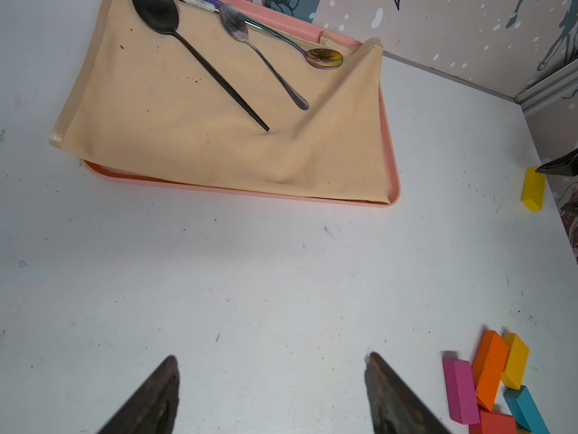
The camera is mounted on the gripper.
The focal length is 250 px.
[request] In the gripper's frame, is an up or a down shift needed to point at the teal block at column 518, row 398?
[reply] down
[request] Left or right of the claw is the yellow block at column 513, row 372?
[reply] right
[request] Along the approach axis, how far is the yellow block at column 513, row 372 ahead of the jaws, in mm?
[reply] about 144 millimeters
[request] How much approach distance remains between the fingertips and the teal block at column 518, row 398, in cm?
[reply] about 12.6 centimeters
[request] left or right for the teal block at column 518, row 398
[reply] right
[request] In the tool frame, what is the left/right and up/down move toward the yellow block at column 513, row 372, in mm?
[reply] 312 millimeters right and 220 millimeters down
